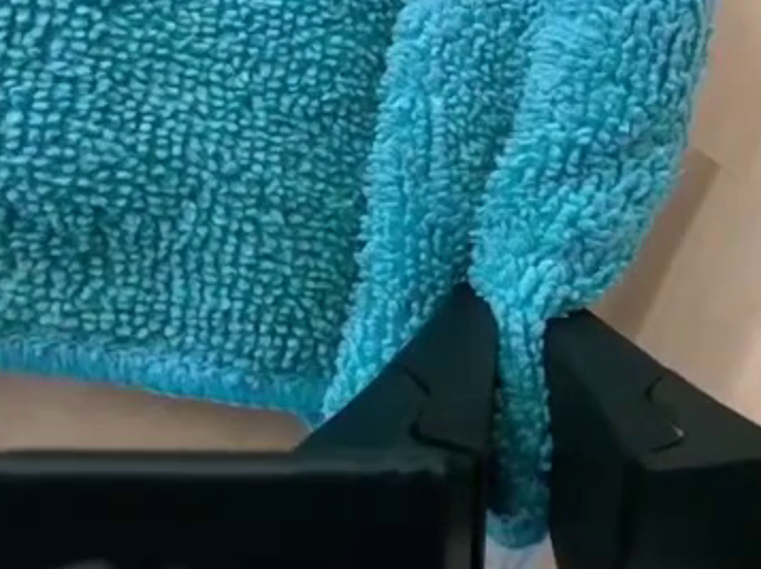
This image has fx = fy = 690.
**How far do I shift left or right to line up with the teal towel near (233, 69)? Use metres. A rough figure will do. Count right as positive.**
-0.04

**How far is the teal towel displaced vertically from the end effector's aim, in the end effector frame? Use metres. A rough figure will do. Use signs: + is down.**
-0.04

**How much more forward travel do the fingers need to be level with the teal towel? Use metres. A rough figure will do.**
0.01

